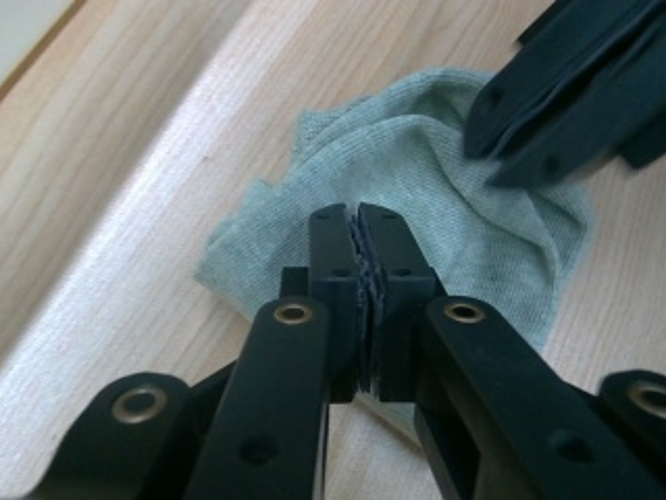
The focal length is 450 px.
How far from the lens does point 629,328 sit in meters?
0.14

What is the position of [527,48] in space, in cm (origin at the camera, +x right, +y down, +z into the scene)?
(3.2, -3.3, 7.4)

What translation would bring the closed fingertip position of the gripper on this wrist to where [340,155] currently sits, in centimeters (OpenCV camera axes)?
(0.0, -1.7, -0.4)

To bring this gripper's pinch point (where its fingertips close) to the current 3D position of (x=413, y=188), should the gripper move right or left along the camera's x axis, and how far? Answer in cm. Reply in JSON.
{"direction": "right", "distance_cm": 1.9}

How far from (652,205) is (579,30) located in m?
0.11

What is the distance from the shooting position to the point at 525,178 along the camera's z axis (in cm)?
7.7

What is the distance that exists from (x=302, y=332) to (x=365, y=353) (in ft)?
0.07

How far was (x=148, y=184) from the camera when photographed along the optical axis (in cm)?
12.5

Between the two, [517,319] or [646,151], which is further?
[517,319]

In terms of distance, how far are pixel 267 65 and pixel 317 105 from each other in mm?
21

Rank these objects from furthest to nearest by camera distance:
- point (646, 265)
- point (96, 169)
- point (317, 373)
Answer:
point (646, 265), point (96, 169), point (317, 373)

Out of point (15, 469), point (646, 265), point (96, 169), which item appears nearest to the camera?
point (15, 469)

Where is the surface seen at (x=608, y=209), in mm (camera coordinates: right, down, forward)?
(89, -13, 148)

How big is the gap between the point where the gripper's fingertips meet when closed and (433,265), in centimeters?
2.9

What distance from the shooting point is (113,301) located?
115mm

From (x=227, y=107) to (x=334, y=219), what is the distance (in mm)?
61

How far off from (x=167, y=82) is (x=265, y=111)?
3.1cm

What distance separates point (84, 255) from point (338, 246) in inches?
2.87

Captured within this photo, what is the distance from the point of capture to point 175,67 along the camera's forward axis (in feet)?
0.45

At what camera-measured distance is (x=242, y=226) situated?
9.9 centimetres

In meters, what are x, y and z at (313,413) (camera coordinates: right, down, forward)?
(-0.002, 0.019, 0.053)

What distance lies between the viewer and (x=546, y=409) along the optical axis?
0.171 ft

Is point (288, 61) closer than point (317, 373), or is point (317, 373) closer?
point (317, 373)

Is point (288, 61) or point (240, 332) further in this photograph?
point (288, 61)

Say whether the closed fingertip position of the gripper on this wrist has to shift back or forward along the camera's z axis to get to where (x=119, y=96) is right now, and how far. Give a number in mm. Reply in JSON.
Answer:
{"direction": "forward", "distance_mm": 23}

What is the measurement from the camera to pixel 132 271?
11.8 cm

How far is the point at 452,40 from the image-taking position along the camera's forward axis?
0.514ft
